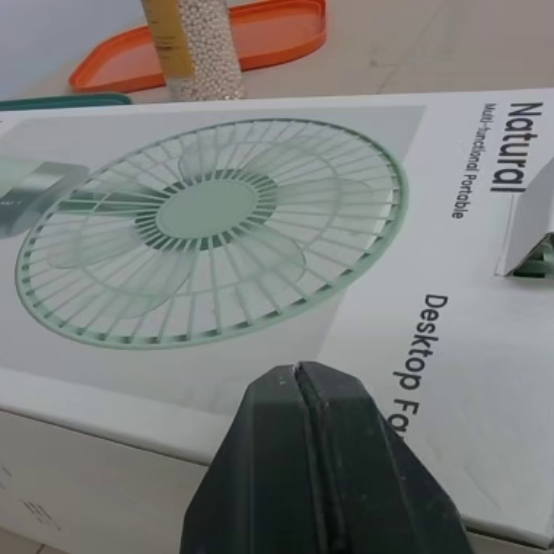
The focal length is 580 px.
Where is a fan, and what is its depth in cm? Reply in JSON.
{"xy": [217, 232], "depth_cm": 15.8}
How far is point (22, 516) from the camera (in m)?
0.184
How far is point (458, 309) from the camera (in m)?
0.122
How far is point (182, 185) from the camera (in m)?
0.178
